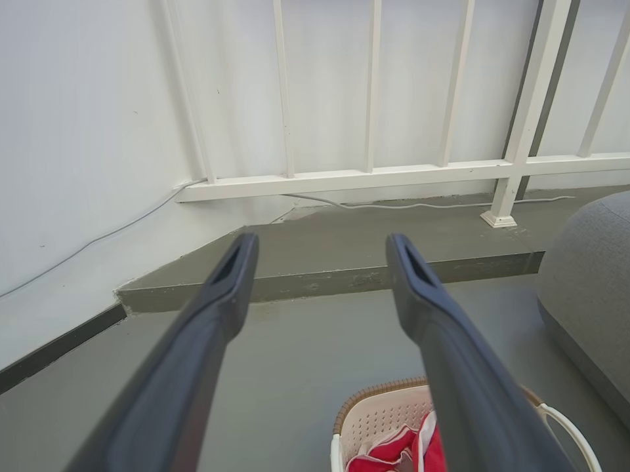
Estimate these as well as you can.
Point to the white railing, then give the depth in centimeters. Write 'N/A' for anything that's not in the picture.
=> (x=416, y=172), 80 cm
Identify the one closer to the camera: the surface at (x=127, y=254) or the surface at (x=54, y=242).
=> The surface at (x=54, y=242)
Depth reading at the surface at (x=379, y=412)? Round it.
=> 46 cm
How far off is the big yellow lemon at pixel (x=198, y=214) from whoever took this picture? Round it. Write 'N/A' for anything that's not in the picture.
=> N/A
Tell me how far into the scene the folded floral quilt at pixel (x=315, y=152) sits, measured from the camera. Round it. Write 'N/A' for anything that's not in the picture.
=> N/A
